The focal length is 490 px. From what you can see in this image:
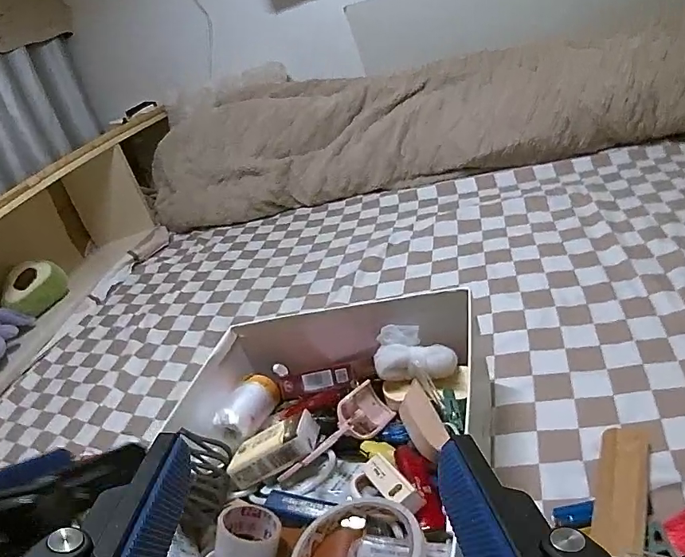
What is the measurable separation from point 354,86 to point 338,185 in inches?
10.38

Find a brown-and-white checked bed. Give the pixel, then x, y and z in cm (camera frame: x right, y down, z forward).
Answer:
(670, 264), at (41.8, -2.6, 52.7)

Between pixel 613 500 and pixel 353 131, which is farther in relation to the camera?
pixel 353 131

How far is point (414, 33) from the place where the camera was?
45.13 inches

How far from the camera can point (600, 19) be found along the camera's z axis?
995 millimetres

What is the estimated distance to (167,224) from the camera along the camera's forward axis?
1.18 m

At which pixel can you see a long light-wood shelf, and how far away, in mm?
(9, 255), 1020 mm

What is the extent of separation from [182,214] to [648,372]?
104.5cm

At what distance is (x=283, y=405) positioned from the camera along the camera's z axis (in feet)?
1.63

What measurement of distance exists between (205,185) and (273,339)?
2.357 feet

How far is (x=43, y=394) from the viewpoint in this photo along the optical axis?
70.1 centimetres

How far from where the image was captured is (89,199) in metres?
1.21

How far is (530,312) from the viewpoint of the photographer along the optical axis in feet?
1.81

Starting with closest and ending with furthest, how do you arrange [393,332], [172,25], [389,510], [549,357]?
[389,510], [393,332], [549,357], [172,25]

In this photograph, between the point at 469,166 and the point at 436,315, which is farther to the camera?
the point at 469,166

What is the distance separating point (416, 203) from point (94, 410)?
26.40 inches

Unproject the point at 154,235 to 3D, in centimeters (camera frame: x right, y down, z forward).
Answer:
(-45.4, -10.9, 113.0)

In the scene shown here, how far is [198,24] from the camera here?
1240 millimetres

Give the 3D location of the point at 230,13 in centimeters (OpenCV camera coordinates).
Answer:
(-30.1, -74.7, 121.2)

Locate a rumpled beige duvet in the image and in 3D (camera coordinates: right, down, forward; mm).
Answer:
(512, 119), at (342, -321, 913)
